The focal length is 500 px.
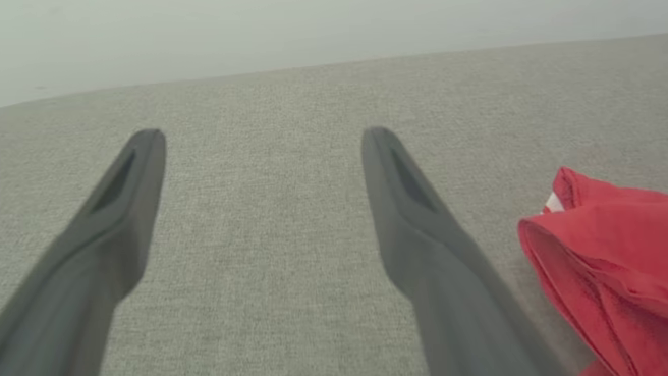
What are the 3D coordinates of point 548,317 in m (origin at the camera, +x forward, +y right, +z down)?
(0.241, 0.095, 0.056)

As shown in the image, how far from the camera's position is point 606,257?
0.212 m

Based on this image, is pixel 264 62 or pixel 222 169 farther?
pixel 264 62

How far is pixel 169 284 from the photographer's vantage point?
26.8 centimetres

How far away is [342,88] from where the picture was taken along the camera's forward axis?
43.6cm

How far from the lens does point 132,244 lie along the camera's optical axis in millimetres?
84

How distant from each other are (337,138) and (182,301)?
0.530 ft

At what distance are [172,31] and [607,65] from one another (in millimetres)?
516

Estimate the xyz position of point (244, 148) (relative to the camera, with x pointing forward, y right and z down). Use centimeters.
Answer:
(36.5, -6.5, -3.0)

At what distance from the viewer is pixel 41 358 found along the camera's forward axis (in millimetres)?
64

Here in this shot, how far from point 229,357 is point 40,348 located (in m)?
0.182

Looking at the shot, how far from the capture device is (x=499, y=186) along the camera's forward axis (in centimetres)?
30.8

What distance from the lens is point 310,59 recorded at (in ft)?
2.247

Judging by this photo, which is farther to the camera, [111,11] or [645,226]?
[111,11]

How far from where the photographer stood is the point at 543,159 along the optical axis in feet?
1.066

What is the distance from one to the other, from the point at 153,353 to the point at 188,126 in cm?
21.0

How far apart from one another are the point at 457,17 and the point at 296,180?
0.448 metres

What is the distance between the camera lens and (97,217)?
0.263 ft

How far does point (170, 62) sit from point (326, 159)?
0.435 metres

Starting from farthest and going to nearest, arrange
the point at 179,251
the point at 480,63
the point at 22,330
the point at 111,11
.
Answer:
1. the point at 111,11
2. the point at 480,63
3. the point at 179,251
4. the point at 22,330

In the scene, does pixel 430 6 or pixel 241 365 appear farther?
pixel 430 6

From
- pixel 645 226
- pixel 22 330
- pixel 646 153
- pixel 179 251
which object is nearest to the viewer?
pixel 22 330

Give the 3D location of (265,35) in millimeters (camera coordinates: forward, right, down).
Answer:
(659, -93, -210)
